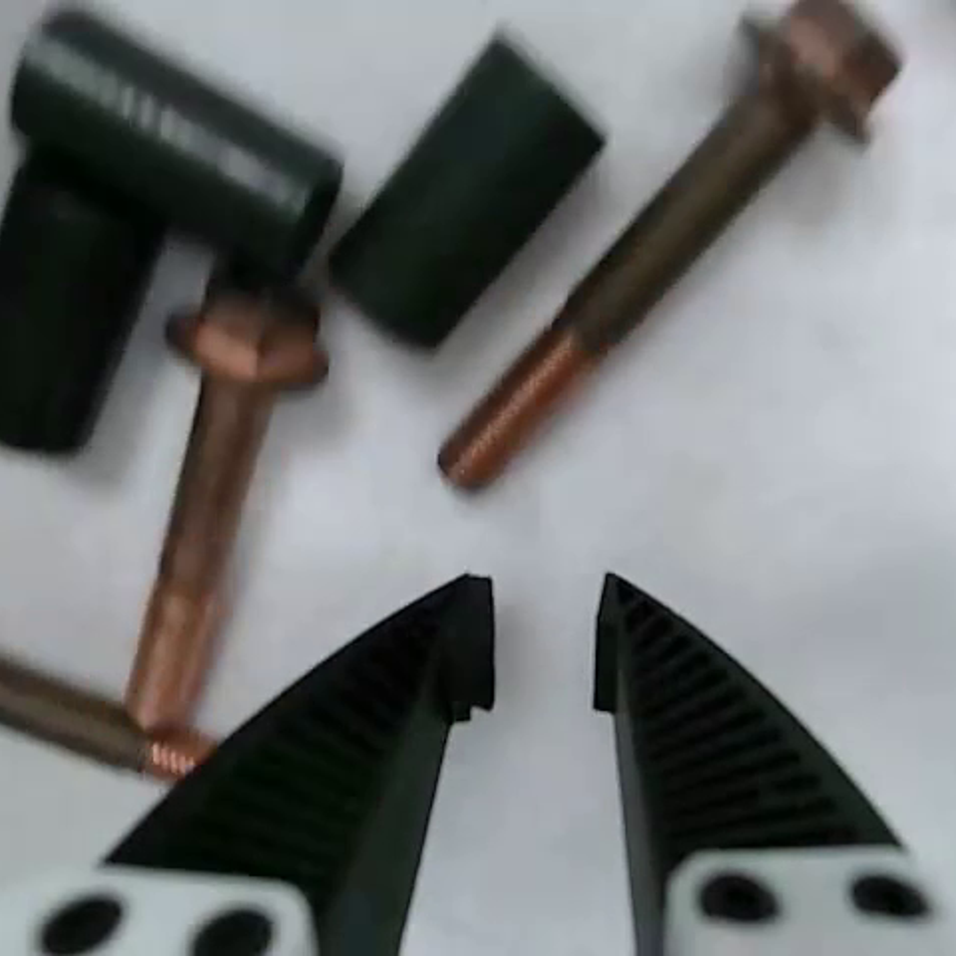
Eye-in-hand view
1. is the sleeves at (469, 190) over 0.8 centimetres wide
Answer yes or no.
yes
2. Tell me how long the sleeves at (469, 190) is, end to end. Give it in cm.
3.8 centimetres
3. Give me the direct distance from the bolts at (666, 261) to the sleeves at (469, 190). Give it in cm.
2.9 centimetres
4. What distance is the bolts at (666, 261) from the camera at (cm)?
12.3 centimetres
